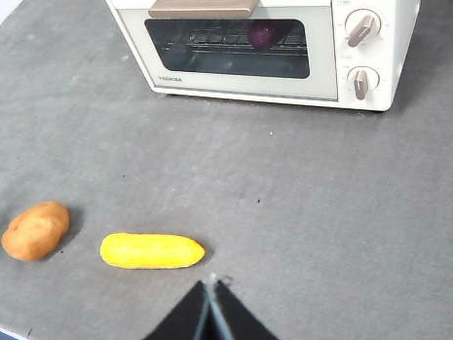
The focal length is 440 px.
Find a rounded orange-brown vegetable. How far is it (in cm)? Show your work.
Pixel: (33, 236)
Edge pixels: (24, 211), (51, 252)
Size in pixels = √((51 − 24)² + (252 − 211)²) = 49 px
Actual size ≈ 6.5 cm
Depth = focal length × actual size / size in pixels = 440 × 6.5 / 49 = 58.4 cm
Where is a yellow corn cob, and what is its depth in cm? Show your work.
Pixel: (122, 250)
Edge pixels: (99, 250), (204, 250)
Size in pixels = 204 − 99 = 105 px
Actual size ≈ 13.1 cm
Depth = focal length × actual size / size in pixels = 440 × 13.1 / 105 = 54.9 cm
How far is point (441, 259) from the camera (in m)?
0.463
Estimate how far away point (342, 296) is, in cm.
47.1
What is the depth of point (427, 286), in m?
0.452
